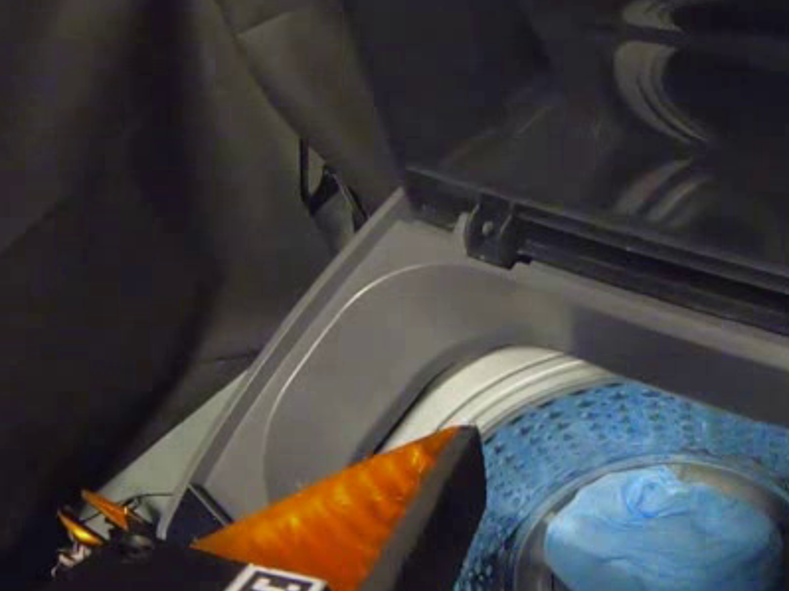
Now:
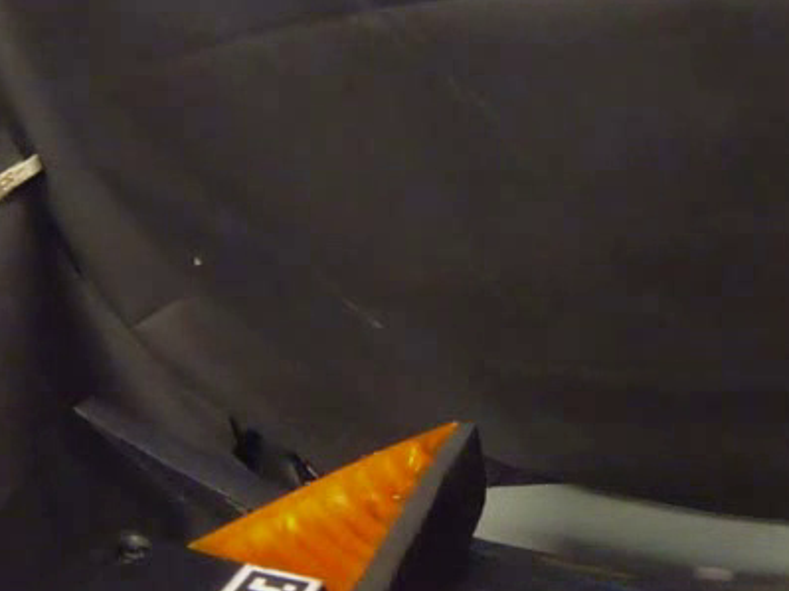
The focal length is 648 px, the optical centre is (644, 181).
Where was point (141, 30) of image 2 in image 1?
out of view
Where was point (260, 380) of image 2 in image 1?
[353, 101]
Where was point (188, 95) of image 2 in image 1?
out of view
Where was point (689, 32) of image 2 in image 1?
out of view
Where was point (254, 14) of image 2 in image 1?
out of view
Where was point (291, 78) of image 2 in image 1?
out of view
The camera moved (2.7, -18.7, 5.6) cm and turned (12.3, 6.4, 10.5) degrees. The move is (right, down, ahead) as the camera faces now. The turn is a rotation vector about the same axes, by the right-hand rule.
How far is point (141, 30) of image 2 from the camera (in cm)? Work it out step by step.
Same point in image 1: out of view, so can't triangulate
Estimated depth ≈ 44.7 cm
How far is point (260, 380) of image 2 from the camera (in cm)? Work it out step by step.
Same point in image 1: (353, 101)
Lens distortion: too large to triangulate
Estimated depth ≈ 75.6 cm
